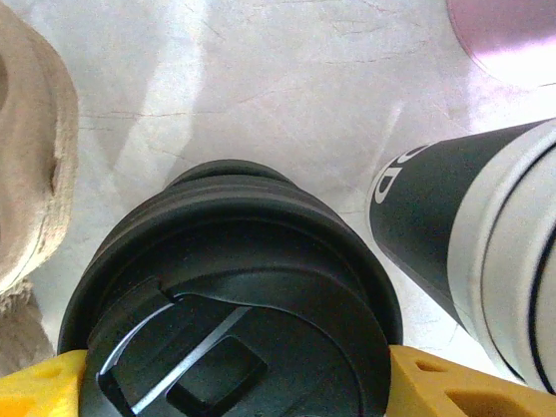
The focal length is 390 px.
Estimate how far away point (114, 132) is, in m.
0.194
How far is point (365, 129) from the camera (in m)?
0.200
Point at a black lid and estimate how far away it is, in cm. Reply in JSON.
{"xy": [244, 313], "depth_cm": 7.4}
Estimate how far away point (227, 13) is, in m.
0.186
